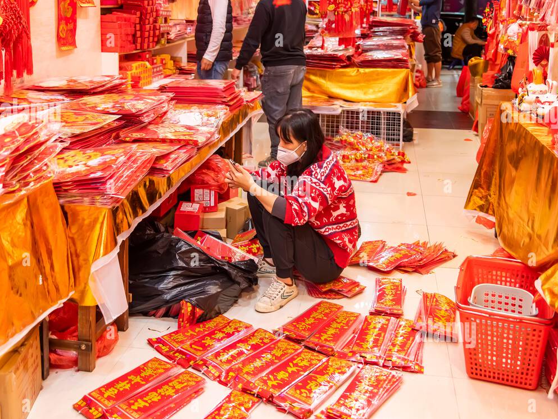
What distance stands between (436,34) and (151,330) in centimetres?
947

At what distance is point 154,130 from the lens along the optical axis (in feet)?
10.7

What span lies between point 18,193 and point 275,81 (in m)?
3.75

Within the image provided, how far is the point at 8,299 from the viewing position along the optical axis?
77.0 inches

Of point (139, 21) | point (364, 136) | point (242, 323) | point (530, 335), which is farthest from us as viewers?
point (364, 136)

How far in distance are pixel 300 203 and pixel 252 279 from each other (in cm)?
53

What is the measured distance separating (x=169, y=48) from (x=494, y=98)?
3.11 meters

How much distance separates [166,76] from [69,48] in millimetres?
1679

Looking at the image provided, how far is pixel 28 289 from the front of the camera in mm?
2082

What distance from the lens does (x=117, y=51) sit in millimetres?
4613

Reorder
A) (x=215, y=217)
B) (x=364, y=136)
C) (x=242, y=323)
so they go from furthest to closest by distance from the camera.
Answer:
(x=364, y=136)
(x=215, y=217)
(x=242, y=323)

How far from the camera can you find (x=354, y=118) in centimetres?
671

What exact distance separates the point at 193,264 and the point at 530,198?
5.32 ft

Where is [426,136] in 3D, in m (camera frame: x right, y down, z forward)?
(1.64, -0.81, 7.49)

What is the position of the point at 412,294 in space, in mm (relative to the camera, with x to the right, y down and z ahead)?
(653, 416, 3294)

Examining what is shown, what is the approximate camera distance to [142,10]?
498 centimetres

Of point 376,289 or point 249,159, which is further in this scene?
point 249,159

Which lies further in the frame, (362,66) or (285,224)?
(362,66)

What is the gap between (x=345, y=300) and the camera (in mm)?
3239

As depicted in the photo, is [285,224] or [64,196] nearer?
[64,196]

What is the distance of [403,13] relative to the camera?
1208cm

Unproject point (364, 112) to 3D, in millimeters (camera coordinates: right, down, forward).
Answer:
(838, -948, 6563)

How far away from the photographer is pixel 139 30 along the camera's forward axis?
4.96 metres
